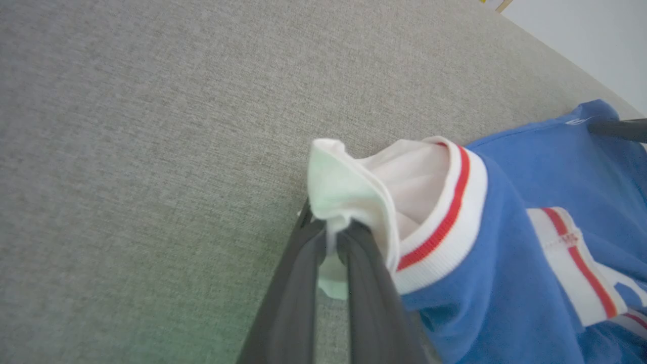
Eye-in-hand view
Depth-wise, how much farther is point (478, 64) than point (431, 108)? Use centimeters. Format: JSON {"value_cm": 4.0}
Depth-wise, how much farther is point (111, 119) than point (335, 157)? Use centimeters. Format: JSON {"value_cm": 2.2}
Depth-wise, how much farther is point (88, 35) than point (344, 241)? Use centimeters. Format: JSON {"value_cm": 3.6}
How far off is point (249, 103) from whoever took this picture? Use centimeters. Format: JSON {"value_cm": 12.5}
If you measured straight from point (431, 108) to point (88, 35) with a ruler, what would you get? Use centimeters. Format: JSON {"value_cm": 19.5}
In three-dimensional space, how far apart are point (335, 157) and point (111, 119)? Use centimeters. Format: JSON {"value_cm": 10.1}
